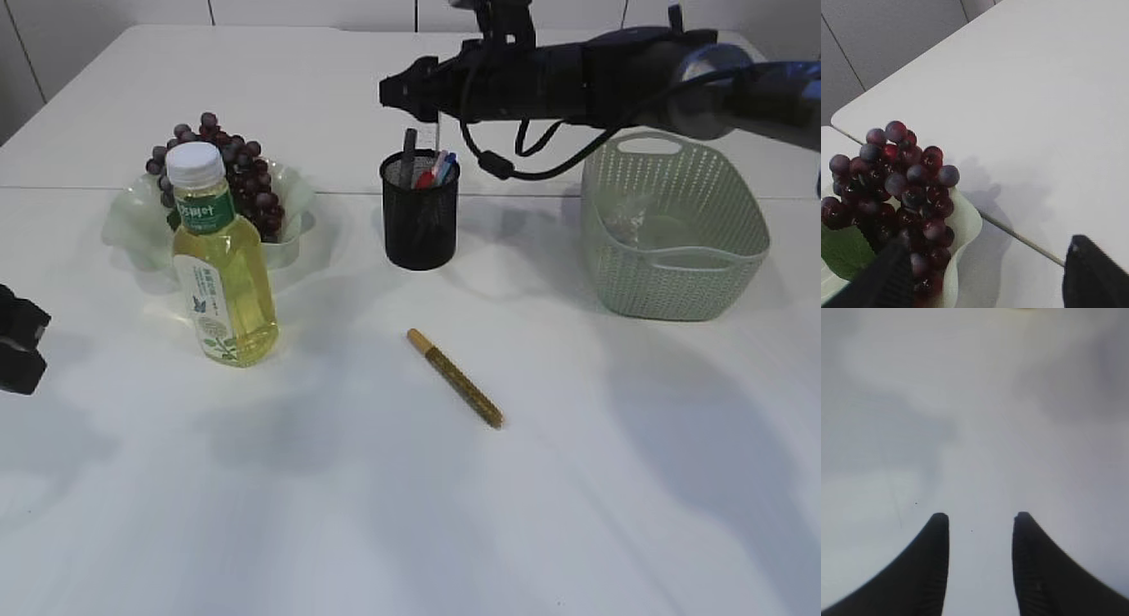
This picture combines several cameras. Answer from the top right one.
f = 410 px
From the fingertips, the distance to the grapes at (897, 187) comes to 222mm.
